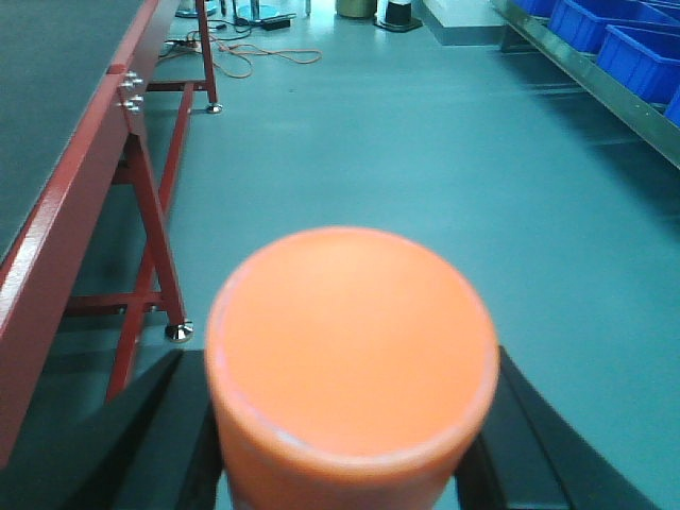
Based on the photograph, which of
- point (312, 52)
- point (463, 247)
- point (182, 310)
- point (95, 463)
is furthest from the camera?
point (312, 52)

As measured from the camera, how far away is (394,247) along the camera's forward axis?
0.098m

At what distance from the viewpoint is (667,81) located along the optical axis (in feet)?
5.804

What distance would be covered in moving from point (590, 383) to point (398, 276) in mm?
1496

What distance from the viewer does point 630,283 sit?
1649 millimetres

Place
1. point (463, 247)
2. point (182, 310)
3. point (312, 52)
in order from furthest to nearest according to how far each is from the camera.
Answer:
point (312, 52) > point (463, 247) > point (182, 310)

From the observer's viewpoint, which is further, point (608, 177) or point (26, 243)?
point (608, 177)

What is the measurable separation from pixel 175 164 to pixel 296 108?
0.801m

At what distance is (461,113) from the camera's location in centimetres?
248.1

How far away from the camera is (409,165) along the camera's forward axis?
7.038ft

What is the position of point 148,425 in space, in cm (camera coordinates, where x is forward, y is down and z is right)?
(9.3, 3.4, -3.2)

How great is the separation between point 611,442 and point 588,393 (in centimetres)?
13.2

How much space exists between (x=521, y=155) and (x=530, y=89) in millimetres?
660

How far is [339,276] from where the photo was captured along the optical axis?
0.307ft

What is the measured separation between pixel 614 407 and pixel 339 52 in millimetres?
2364

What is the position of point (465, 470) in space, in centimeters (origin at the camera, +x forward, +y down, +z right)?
(9.1, 4.1, 2.4)

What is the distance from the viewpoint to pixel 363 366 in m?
0.082

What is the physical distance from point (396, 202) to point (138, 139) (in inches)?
43.51

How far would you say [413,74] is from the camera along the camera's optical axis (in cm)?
281.2

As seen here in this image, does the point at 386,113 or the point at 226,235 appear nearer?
the point at 226,235

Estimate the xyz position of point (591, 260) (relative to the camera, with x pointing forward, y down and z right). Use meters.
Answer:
(1.723, 0.096, 0.862)

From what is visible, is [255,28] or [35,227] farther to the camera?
[255,28]

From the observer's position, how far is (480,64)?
9.558 feet
